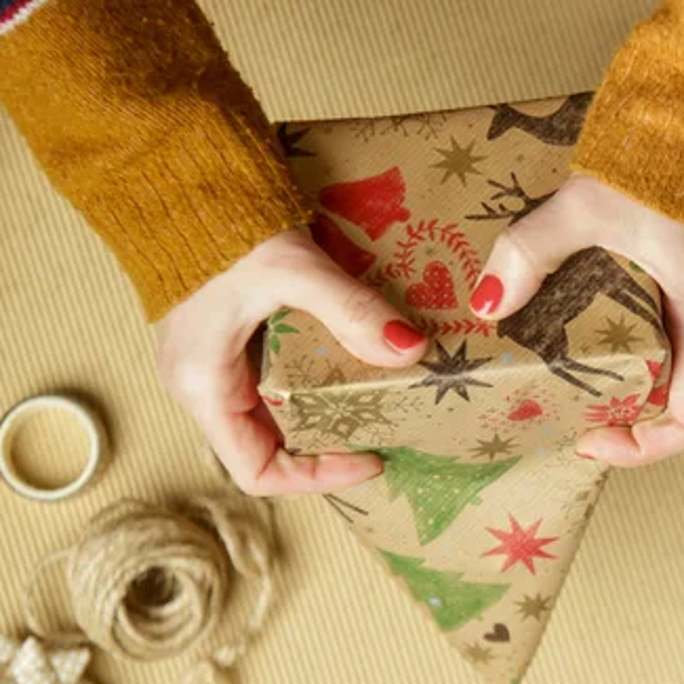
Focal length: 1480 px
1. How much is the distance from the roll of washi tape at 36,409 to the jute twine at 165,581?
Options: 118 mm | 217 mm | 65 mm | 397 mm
118 mm
